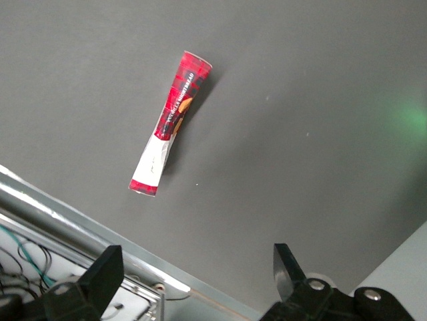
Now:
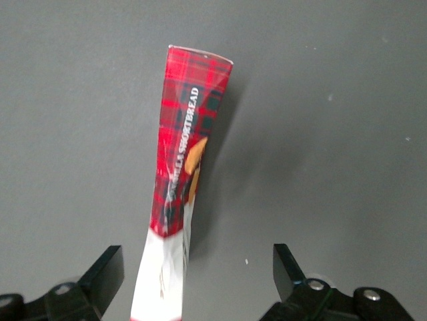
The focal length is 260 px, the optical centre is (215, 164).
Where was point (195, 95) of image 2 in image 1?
[191, 77]
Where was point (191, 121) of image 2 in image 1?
[186, 88]
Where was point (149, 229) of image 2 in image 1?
[153, 134]
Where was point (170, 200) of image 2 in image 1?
[168, 121]
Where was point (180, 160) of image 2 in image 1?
[177, 104]
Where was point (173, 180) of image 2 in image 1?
[172, 112]
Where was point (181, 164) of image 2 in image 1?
[177, 106]
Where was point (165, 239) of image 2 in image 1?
[161, 140]
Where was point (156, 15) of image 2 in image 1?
[178, 24]
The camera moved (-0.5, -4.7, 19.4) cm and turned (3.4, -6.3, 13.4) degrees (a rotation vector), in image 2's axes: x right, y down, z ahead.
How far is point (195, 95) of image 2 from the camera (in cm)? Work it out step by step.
Match in image 1: (191, 77)
Lens distortion: small
Without the rotation = (191, 77) rotated by (-3.4, 6.3, -13.4) degrees = (202, 99)
Shift in x = 202 − 195 = 7 px, too small to triangulate
Depth ≈ 16.5 cm
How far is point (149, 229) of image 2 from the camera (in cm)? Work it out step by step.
Match in image 1: (153, 134)
Lens distortion: small
Without the rotation = (153, 134) rotated by (-3.4, 6.3, -13.4) degrees = (179, 161)
Shift in y = 161 − 229 = -68 px
Pixels from centre = 161 − 164 = -3 px
Depth = (focal length × move down − pixels from centre × move ahead) / shift = (260 × (-4.7) − (-3) × 19.4) / (-68) = (-1222 − (-58.2)) / (-68) = -1163.8 / (-68) = 17.1 cm
